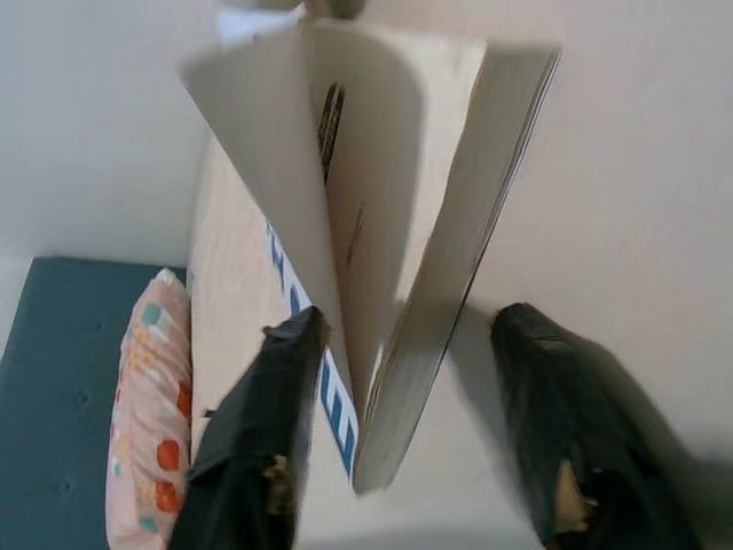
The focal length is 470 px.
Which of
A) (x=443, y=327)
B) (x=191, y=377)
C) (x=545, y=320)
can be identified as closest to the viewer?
(x=545, y=320)

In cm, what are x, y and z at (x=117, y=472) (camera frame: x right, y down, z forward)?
(-44.6, 36.2, 83.9)

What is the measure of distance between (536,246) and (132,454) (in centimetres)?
94.3

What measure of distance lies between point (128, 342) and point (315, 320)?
0.947m

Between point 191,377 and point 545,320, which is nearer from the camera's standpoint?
point 545,320

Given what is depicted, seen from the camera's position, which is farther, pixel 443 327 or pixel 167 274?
pixel 167 274

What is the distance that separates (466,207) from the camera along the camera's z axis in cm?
10.6

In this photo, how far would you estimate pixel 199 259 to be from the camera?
942 millimetres

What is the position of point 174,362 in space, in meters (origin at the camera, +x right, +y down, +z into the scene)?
(-0.380, 0.182, 0.930)

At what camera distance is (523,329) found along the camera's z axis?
0.282ft

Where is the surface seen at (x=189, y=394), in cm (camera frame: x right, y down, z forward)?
(-34.7, 24.4, 92.2)

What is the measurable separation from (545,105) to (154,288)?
0.984m

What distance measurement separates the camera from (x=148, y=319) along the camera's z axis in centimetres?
93.3

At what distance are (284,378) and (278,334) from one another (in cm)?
1.7

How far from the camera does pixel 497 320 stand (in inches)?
3.61

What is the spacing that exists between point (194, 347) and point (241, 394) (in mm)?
944

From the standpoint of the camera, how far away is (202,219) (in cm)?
93.4

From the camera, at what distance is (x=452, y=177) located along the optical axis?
3.95 inches

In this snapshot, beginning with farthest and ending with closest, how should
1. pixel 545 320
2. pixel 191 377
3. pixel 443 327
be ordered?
pixel 191 377, pixel 443 327, pixel 545 320

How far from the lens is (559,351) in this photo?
0.079m

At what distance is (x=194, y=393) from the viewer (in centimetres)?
91.6
